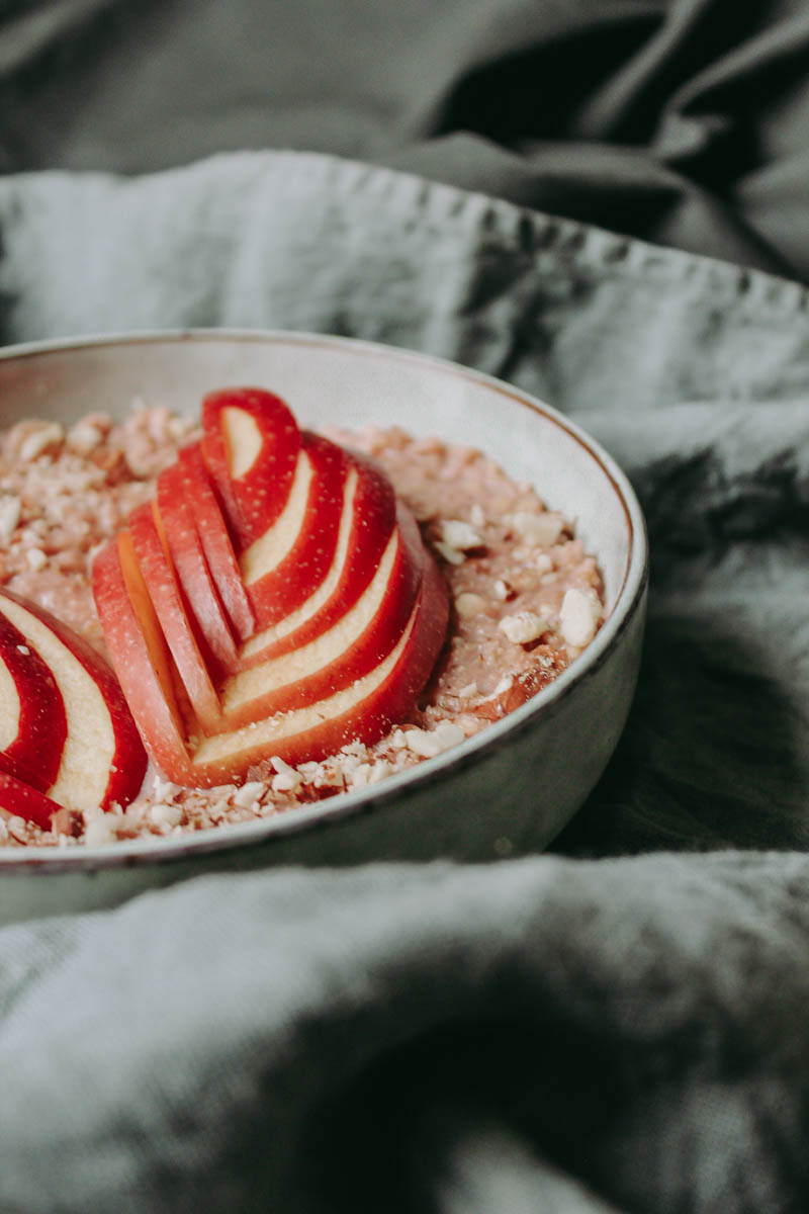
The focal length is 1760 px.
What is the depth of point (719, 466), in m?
0.43
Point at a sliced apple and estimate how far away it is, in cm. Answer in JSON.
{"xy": [293, 590], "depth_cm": 33.7}
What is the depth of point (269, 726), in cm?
32.7
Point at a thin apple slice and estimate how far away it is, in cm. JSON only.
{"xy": [336, 709], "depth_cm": 32.9}
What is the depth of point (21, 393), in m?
0.44
